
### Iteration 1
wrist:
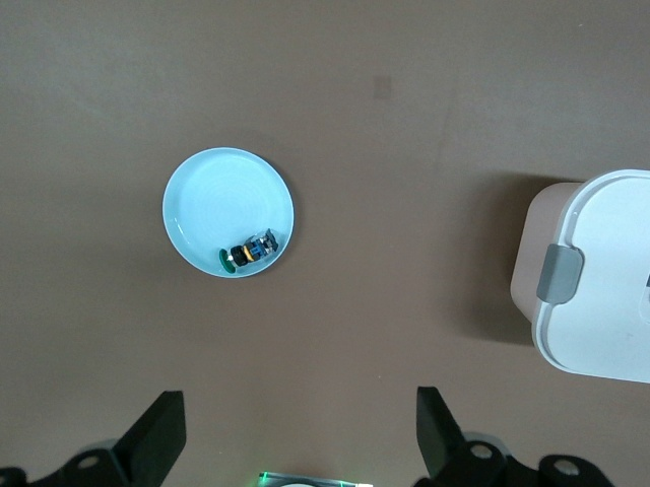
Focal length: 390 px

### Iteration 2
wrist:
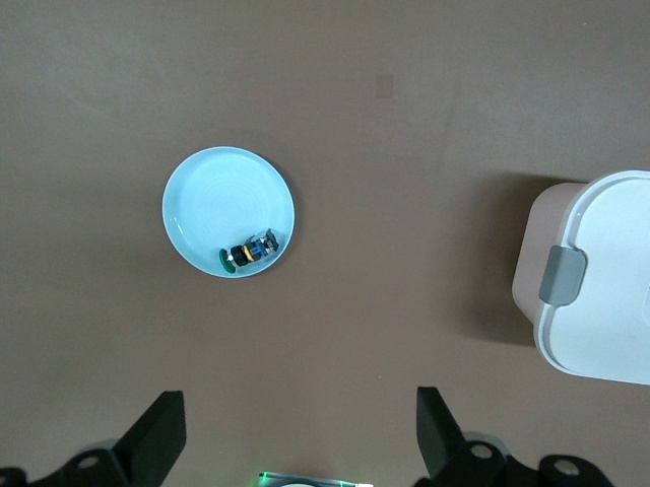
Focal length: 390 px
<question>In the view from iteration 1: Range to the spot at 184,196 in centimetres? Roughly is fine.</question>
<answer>It's about 57 cm away.</answer>
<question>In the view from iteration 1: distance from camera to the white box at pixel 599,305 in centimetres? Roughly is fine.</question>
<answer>43 cm, roughly.</answer>

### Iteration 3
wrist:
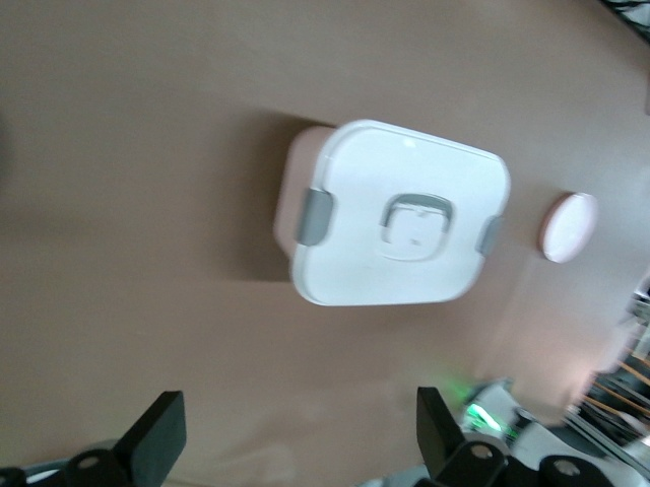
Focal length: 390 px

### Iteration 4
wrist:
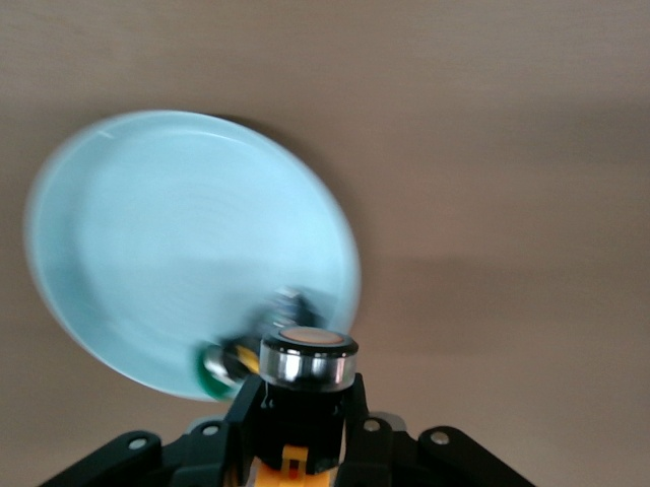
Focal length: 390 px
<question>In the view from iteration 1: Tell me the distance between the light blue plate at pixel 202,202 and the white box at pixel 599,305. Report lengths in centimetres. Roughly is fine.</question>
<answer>Somewhere around 52 cm.</answer>
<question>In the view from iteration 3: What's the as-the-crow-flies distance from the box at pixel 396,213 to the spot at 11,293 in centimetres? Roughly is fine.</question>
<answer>Around 48 cm, point to point.</answer>
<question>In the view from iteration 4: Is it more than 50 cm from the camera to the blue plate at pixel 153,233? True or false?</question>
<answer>False</answer>
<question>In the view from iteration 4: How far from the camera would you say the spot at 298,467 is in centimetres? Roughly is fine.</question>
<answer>About 13 cm from the camera.</answer>
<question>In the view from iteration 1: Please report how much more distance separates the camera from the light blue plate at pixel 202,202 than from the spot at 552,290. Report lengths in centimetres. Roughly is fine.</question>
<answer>By about 14 cm.</answer>
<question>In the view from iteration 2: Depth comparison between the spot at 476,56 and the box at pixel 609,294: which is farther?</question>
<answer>The spot at 476,56 sits farther back.</answer>
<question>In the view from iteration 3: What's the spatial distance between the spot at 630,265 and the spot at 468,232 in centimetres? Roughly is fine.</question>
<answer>Roughly 104 cm in a straight line.</answer>
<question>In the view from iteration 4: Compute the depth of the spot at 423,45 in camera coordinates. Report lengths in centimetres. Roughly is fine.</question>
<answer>Somewhere near 20 cm.</answer>
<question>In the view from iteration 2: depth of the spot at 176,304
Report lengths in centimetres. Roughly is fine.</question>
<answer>I'd estimate 61 cm.</answer>
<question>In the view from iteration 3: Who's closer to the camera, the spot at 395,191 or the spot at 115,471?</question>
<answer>The spot at 115,471 is in front.</answer>
